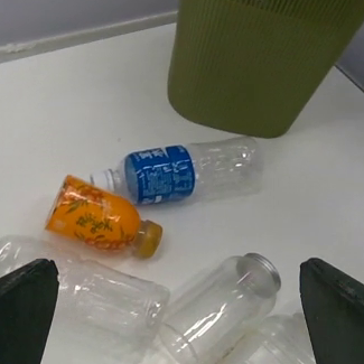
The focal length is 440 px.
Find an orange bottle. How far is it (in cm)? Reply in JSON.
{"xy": [97, 215], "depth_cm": 44.3}
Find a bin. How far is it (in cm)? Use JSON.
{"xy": [271, 31], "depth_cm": 49.4}
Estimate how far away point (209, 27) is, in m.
0.51
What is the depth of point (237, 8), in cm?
47.9
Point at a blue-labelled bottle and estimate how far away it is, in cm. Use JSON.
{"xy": [183, 172], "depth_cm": 50.7}
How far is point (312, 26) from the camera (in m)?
0.49
